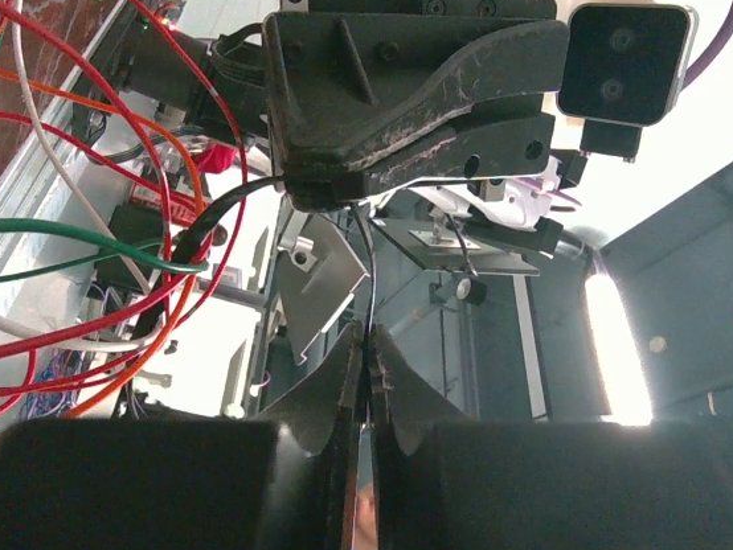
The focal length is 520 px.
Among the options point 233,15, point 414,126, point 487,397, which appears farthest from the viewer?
point 487,397

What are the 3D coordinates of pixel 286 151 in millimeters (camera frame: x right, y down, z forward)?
(-16, -24, 101)

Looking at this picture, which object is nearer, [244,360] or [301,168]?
[301,168]

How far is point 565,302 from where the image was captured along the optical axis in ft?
9.169

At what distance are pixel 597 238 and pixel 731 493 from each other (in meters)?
1.081

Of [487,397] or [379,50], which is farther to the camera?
[487,397]

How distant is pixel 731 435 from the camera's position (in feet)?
6.821

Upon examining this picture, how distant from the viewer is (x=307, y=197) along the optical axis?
104mm

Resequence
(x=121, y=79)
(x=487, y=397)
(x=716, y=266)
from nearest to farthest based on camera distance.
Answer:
(x=121, y=79)
(x=716, y=266)
(x=487, y=397)

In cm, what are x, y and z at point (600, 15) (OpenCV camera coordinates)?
(8.6, -9.6, 18.8)

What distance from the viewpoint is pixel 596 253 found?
1.037m

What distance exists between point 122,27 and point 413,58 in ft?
1.086

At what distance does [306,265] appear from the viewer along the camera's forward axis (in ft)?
3.228

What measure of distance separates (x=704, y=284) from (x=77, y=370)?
2673mm

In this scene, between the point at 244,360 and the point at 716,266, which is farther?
the point at 244,360

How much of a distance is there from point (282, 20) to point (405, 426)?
0.126 m

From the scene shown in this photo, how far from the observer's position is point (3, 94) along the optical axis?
24.3 centimetres

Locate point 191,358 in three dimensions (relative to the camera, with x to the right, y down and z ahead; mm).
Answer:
(-1235, 591, 3648)

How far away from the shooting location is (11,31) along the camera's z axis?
22.7cm

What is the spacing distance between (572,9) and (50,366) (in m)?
0.662

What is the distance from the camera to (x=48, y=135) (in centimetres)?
33.1

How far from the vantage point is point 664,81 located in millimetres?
185

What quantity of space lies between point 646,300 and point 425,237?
222.8 cm
